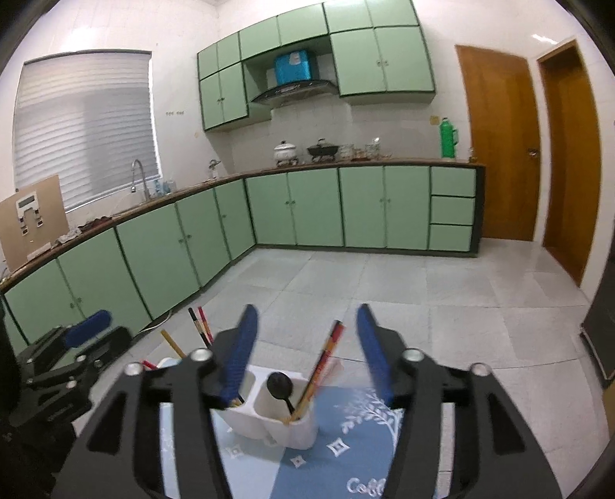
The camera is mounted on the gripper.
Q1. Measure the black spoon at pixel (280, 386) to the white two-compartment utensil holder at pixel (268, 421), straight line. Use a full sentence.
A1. Measured point to point, the black spoon at pixel (280, 386) and the white two-compartment utensil holder at pixel (268, 421) are 5.8 cm apart.

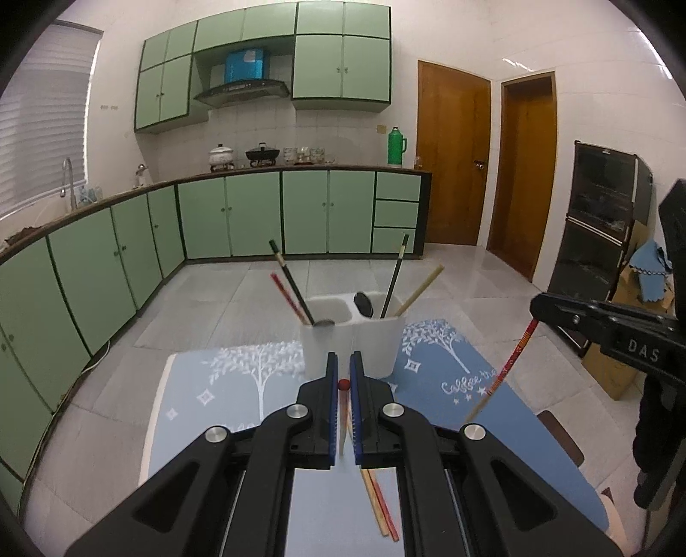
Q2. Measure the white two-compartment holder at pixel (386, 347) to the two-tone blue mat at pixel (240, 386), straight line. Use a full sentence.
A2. Measured point to point, the white two-compartment holder at pixel (386, 347) and the two-tone blue mat at pixel (240, 386) are 23.6 cm apart.

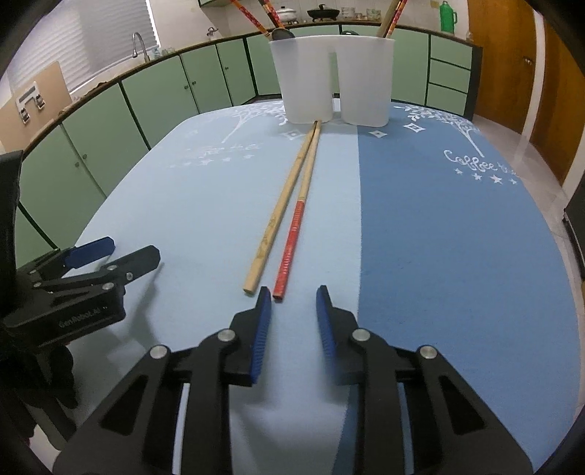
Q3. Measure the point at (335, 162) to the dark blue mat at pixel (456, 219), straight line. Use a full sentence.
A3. Measured point to point, the point at (335, 162) and the dark blue mat at pixel (456, 219) are 12.5 cm apart.

